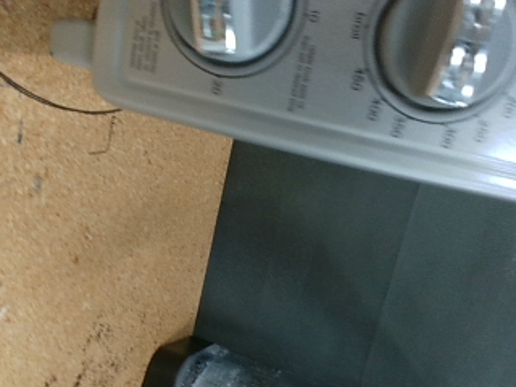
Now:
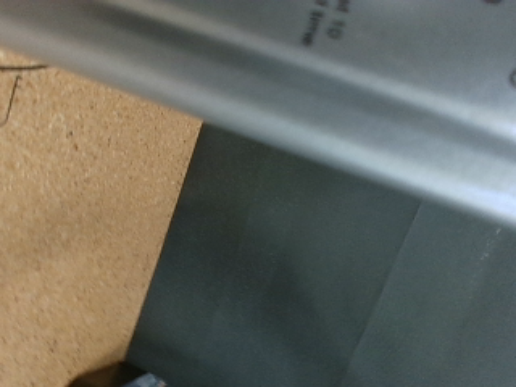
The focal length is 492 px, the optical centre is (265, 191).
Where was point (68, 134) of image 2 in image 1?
[144, 153]
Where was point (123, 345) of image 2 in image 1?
[191, 322]
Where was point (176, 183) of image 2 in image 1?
[219, 183]
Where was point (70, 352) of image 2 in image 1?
[154, 324]
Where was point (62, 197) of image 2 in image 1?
[143, 200]
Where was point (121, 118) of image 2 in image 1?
[177, 136]
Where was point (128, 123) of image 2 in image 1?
[181, 139]
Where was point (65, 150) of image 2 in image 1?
[143, 165]
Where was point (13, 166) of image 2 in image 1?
[113, 179]
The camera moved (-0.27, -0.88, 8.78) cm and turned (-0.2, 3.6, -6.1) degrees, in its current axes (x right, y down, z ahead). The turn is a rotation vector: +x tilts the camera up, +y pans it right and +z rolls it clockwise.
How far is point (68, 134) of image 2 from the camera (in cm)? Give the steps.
Match in image 1: (144, 153)
Lens distortion: small
Without the rotation = (144, 153) rotated by (0.2, -3.6, 6.1) degrees = (116, 136)
Parallax in x = 116 - 68 = 48 px
Pixels from centre = 116 - 265 = -149 px
Depth = (focal length · move right - pixels from centre · move ahead) / parallax = (492 · (-0.27) - (-149) · 8.78) / 48 = (-132.84 - (-1308.22)) / 48 = 1175.38 / 48 = 24.5 cm
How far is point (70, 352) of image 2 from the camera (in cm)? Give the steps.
Match in image 1: (154, 324)
Lens distortion: small
Without the rotation = (154, 324) rotated by (0.2, -3.6, 6.1) degrees = (107, 310)
Parallax in y = 310 - 352 = -42 px
Pixels from centre = 310 - 191 = 119 px
Depth = (focal length · move down - pixels from centre · move ahead) / parallax = (492 · (-0.88) - 119 · 8.78) / (-42) = (-432.96 - 1044.82) / (-42) = -1477.78 / (-42) = 35.2 cm
